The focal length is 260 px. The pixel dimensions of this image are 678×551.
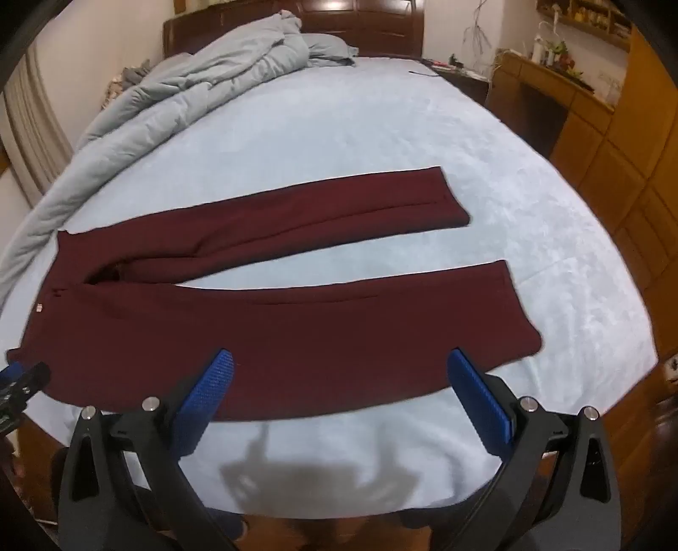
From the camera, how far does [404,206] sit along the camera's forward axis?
1.223 ft

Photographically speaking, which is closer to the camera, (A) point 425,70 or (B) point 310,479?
(B) point 310,479

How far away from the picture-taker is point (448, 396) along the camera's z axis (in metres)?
0.23

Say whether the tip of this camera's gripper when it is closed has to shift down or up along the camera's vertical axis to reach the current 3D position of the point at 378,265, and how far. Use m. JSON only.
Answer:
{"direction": "up", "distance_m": 0.054}

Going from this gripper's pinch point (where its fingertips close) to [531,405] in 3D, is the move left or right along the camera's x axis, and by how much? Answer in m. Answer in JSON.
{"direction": "right", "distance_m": 0.064}

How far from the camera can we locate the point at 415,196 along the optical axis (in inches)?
15.05

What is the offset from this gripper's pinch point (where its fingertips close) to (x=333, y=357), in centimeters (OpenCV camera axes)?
(-0.5, 4.3, 12.7)

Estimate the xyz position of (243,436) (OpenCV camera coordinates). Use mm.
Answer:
(-96, 158, 215)

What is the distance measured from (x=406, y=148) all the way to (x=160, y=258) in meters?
0.51

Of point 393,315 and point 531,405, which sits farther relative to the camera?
point 393,315

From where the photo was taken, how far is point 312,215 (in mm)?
372

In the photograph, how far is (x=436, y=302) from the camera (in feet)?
0.92

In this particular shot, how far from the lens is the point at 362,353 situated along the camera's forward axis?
0.26 metres

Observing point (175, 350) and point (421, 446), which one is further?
point (175, 350)

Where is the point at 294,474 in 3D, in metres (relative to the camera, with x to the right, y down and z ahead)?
(-0.041, 0.187, 0.195)

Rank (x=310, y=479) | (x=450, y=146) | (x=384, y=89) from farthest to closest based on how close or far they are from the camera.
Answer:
1. (x=384, y=89)
2. (x=450, y=146)
3. (x=310, y=479)

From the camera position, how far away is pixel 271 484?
0.19 m

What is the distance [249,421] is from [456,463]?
21.2 cm

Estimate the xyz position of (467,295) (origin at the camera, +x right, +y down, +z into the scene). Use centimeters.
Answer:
(15.5, 1.8, 28.2)

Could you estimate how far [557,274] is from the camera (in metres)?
0.29

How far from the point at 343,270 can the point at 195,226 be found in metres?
0.25

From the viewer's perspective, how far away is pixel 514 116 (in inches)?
45.79

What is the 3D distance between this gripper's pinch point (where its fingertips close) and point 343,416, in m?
0.14

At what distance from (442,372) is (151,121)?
0.99m

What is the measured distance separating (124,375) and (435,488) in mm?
377

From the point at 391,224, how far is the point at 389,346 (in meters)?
0.17

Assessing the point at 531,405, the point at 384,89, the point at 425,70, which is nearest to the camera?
the point at 531,405
